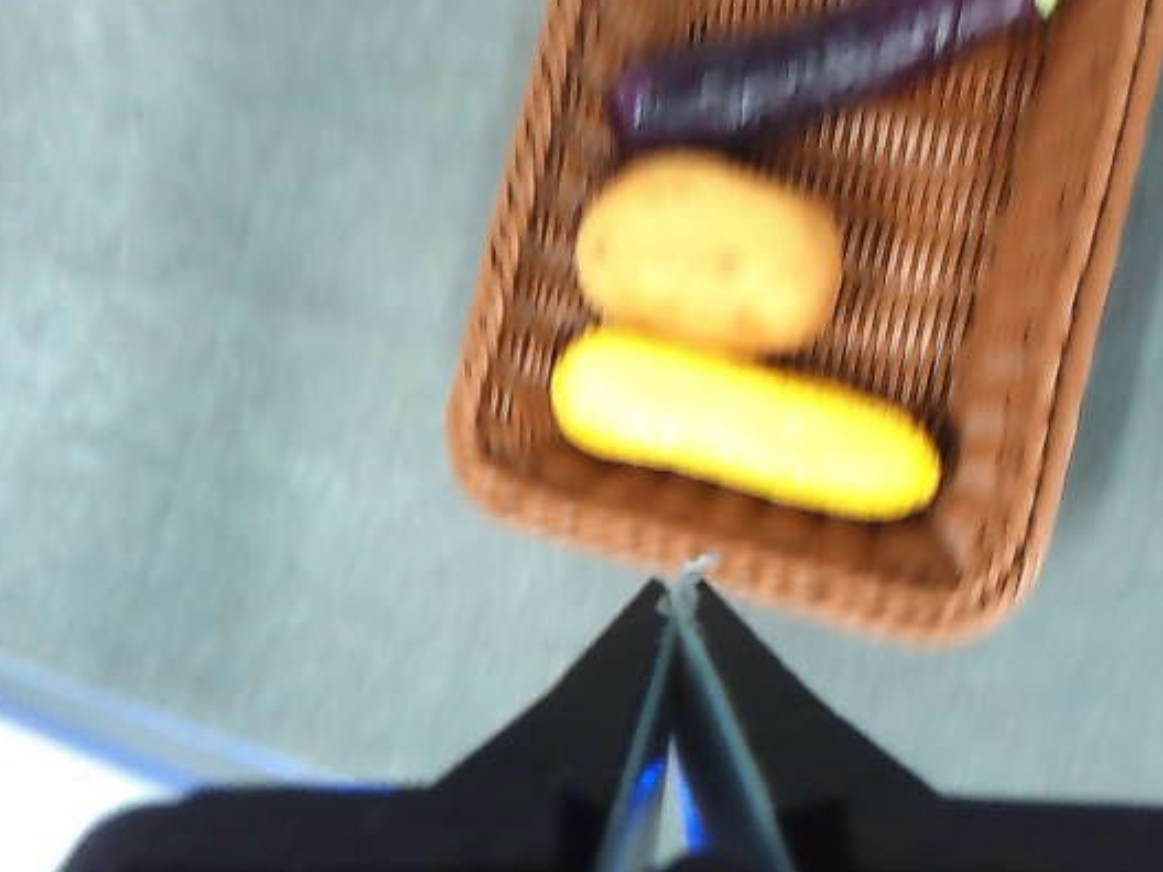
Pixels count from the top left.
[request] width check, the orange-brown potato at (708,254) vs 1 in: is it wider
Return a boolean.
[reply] true
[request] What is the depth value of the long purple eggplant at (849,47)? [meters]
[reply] 0.331 m
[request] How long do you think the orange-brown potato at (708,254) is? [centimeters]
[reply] 8.7 cm
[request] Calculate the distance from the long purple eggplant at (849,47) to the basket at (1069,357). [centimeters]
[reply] 12.7 cm
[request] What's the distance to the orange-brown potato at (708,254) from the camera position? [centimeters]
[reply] 31.0 cm
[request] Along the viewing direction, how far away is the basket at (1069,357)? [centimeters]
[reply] 28.9 cm
